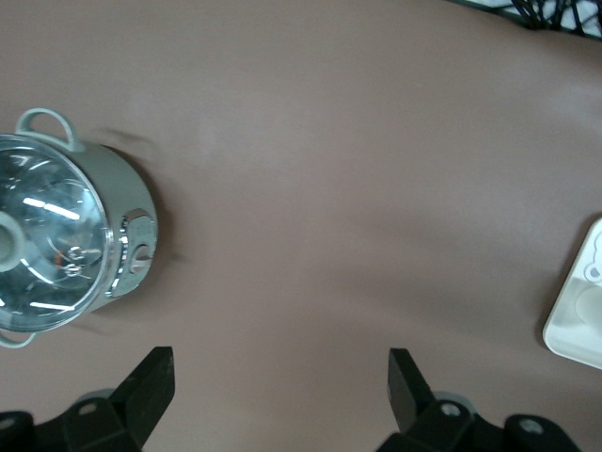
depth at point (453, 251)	21.2 inches.
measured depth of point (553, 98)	19.7 inches.
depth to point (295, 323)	22.4 inches.
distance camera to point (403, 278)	21.6 inches.
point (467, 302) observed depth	21.5 inches.
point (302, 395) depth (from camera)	23.1 inches.
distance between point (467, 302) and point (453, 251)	3.2 inches.
